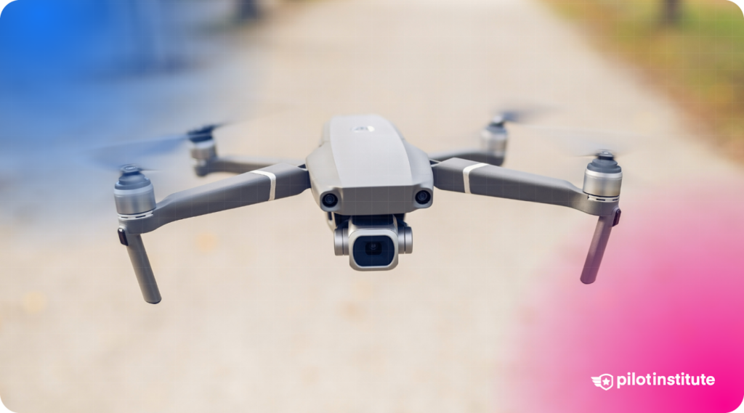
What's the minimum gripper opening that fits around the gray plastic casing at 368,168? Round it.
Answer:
8cm
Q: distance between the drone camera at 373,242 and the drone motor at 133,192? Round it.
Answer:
16cm
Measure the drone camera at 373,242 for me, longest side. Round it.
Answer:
5cm
